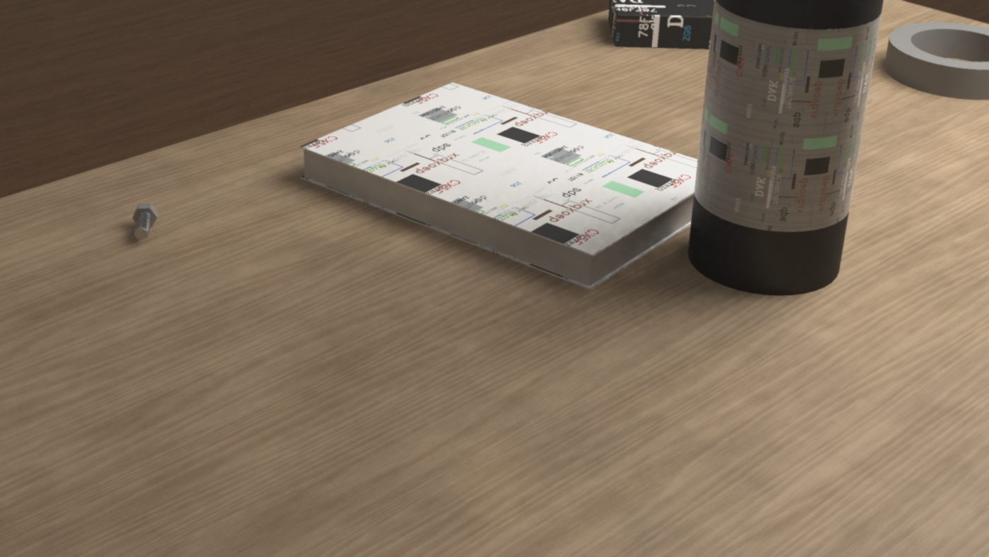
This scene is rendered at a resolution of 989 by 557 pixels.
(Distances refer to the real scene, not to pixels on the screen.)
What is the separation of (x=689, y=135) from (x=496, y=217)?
0.23m

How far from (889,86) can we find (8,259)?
65.9 cm

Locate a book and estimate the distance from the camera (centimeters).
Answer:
(512,181), 89.2 centimeters

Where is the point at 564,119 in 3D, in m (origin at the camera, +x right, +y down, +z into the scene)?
(0.046, -0.106, 0.982)

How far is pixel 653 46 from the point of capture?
1.18m

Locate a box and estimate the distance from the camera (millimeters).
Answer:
[661, 23], 1170 millimeters

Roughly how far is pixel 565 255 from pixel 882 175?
268 mm

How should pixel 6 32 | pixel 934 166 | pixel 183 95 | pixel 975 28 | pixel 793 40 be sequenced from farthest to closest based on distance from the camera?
pixel 6 32 → pixel 183 95 → pixel 975 28 → pixel 934 166 → pixel 793 40

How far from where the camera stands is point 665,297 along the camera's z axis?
816 mm

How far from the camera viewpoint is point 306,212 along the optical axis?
89.6 cm

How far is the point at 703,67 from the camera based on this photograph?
1.14 meters

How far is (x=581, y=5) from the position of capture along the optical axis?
3635 millimetres

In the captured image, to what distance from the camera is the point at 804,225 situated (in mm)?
803

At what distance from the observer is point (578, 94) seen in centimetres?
108.5

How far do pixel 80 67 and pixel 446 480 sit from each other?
2686 millimetres

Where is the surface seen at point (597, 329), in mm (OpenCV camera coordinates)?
(55, 27, 783)

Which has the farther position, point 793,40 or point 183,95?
point 183,95

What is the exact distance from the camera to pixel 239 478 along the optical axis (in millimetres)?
656

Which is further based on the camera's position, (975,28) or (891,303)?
(975,28)
